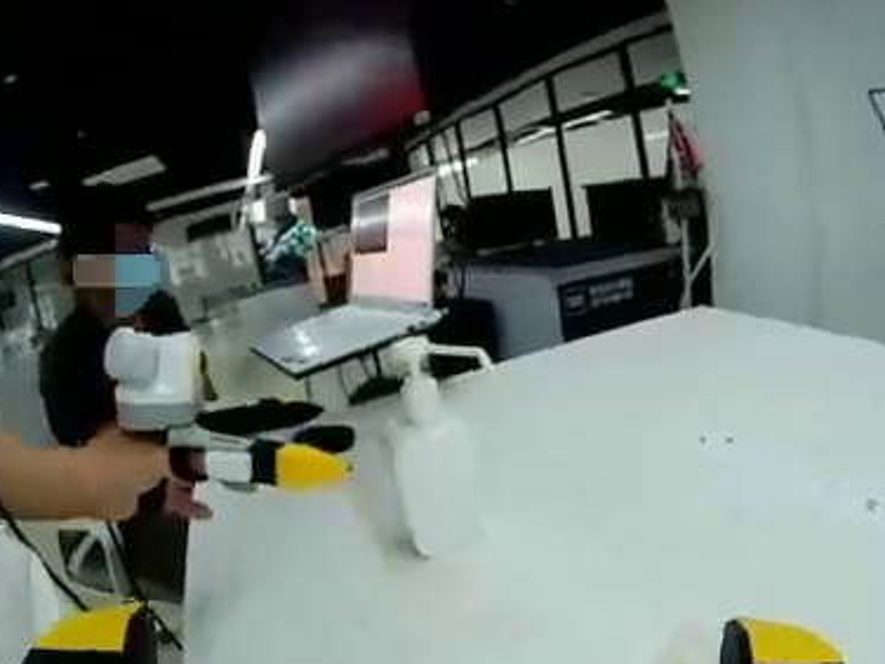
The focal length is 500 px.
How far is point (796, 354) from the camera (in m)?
0.742
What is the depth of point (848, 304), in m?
1.864
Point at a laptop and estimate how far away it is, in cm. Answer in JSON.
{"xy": [389, 304], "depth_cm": 90.4}
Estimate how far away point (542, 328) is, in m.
2.547
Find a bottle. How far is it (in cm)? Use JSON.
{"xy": [431, 439], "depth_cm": 41.2}
